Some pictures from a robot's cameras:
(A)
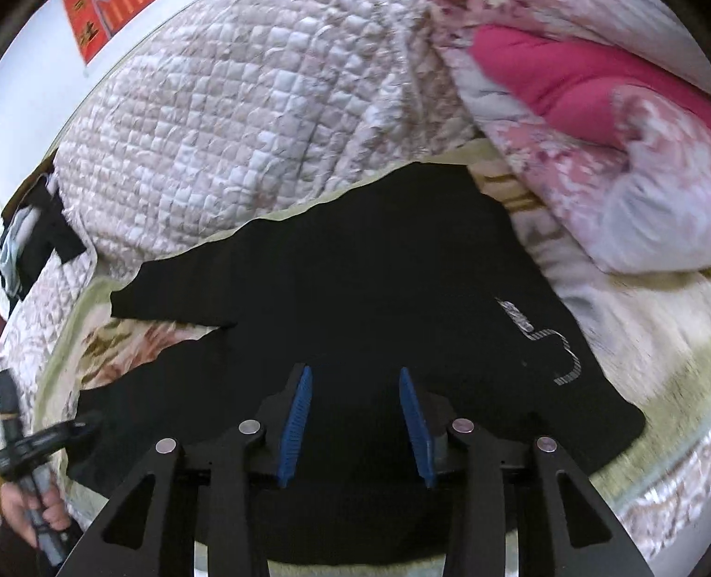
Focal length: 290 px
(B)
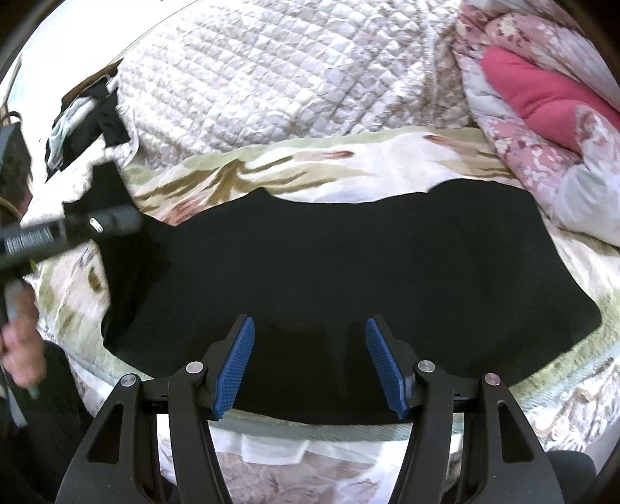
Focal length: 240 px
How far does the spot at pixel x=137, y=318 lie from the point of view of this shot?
The depth of the spot at pixel x=137, y=318 is 0.188 m.
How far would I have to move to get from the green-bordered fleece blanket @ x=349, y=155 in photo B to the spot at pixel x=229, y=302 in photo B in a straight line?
distance from the green-bordered fleece blanket @ x=349, y=155 in photo B to the spot at pixel x=229, y=302 in photo B is roughly 0.291 m
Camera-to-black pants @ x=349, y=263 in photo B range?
Relative to the camera, the black pants @ x=349, y=263 in photo B sits at a depth of 0.179 m.
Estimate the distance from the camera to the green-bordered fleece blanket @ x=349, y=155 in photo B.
Along the camera's viewing axis, the green-bordered fleece blanket @ x=349, y=155 in photo B is 0.349 m out.
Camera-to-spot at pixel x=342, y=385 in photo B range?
From the lens, the spot at pixel x=342, y=385 in photo B is about 0.125 m away.
